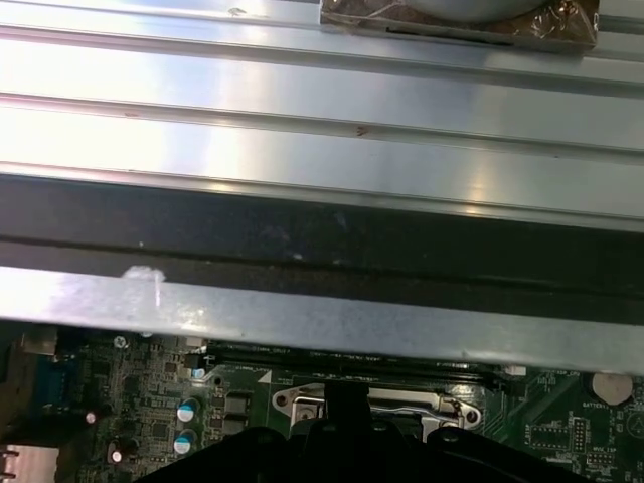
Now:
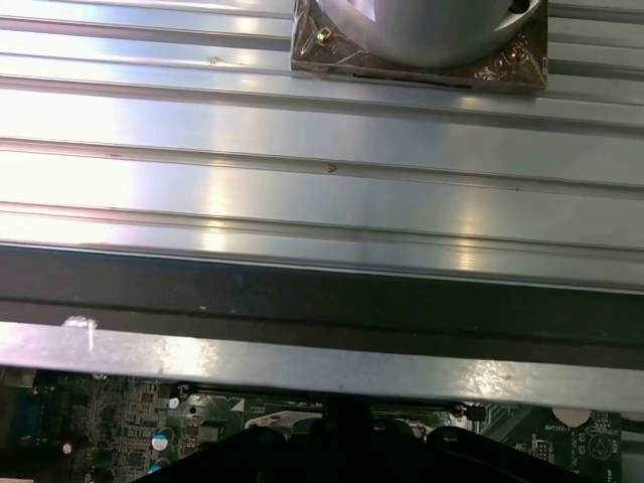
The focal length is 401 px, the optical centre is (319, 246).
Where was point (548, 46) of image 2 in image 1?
[600, 0]
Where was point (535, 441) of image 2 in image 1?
[572, 418]
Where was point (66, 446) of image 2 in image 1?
[90, 415]
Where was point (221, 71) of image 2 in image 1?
[246, 24]
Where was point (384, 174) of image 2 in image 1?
[417, 138]
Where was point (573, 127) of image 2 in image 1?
[621, 90]
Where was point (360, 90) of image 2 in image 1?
[393, 46]
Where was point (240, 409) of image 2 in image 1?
[268, 380]
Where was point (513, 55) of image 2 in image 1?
[562, 9]
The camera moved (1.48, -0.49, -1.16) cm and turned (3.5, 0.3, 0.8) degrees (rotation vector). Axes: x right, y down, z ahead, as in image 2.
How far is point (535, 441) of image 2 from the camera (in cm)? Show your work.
Same point in image 1: (572, 418)
Lens distortion: small
With the camera's turn undone = (572, 418) rotated by (-3.5, -0.3, -0.8) degrees = (579, 444)
Disparity in x = 579 − 535 = 44 px
Pixels from centre = 579 − 319 = 260 px
Depth = (focal length × move right − pixels from centre × move ahead) ÷ disparity = (401 × 1.48 − 260 × (-1.16)) ÷ 44 = (593.48 − (-301.6)) ÷ 44 = 895.08 ÷ 44 = 20.3 cm
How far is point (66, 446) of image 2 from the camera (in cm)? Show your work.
Same point in image 1: (90, 415)
Lens distortion: small
With the camera's turn undone = (90, 415) rotated by (-3.5, -0.3, -0.8) degrees = (83, 449)
Disparity in x = 83 − 66 = 17 px
Pixels from centre = 83 − 319 = -236 px
Depth = (focal length × move right − pixels from centre × move ahead) ÷ disparity = (401 × 1.48 − (-236) × (-1.16)) ÷ 17 = (593.48 − 273.76) ÷ 17 = 319.72 ÷ 17 = 18.8 cm
